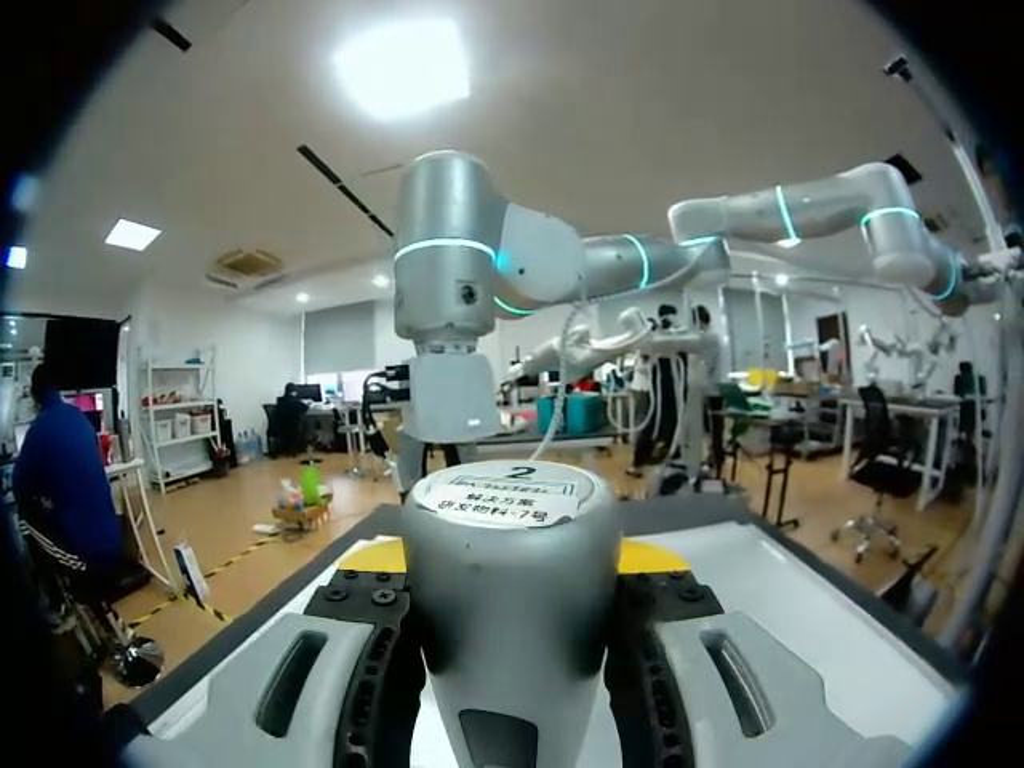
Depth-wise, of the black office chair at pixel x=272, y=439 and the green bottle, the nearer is the green bottle.
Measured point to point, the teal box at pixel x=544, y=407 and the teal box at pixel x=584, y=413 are 183mm apart.
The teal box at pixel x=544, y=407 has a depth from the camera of 1498mm.
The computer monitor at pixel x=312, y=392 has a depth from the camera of 4623mm.
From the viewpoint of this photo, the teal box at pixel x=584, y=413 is 1425mm away.
